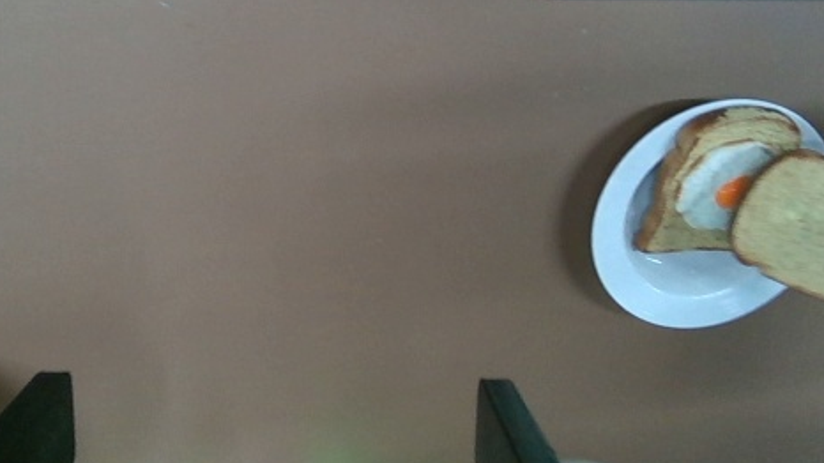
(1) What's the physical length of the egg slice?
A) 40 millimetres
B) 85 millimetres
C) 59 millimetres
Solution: B
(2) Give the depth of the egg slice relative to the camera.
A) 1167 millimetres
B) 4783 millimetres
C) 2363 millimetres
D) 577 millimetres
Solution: D
